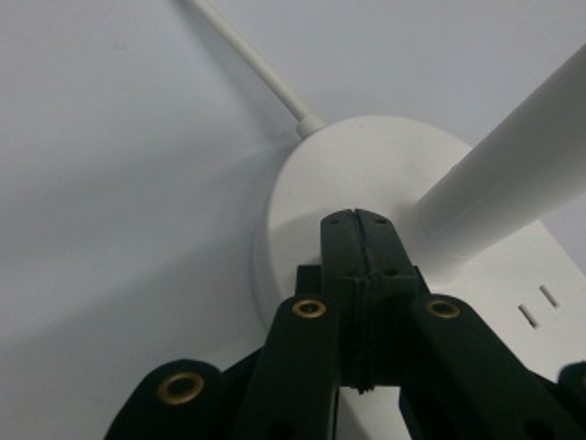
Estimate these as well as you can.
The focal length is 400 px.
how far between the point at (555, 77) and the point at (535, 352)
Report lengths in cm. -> 8.4cm
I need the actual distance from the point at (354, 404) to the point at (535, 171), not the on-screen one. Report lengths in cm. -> 5.9cm
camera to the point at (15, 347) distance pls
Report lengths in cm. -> 11.0cm
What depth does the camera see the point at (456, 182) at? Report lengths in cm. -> 9.2cm
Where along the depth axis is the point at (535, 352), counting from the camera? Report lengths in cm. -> 11.4cm
